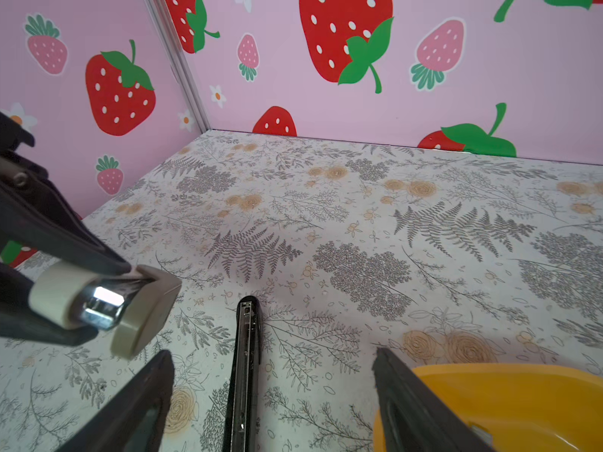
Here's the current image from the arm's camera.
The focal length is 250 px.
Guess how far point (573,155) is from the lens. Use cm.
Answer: Roughly 43.5 centimeters
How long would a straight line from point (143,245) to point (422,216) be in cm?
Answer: Roughly 46.7 centimeters
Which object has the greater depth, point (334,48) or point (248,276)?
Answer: Point (334,48)
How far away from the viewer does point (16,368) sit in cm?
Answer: Roughly 30.3 centimeters
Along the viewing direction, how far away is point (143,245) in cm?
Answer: Roughly 43.6 centimeters
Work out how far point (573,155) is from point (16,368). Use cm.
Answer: Roughly 85.4 centimeters
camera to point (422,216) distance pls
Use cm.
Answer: Roughly 38.3 centimeters
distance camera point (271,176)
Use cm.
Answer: Roughly 52.5 centimeters
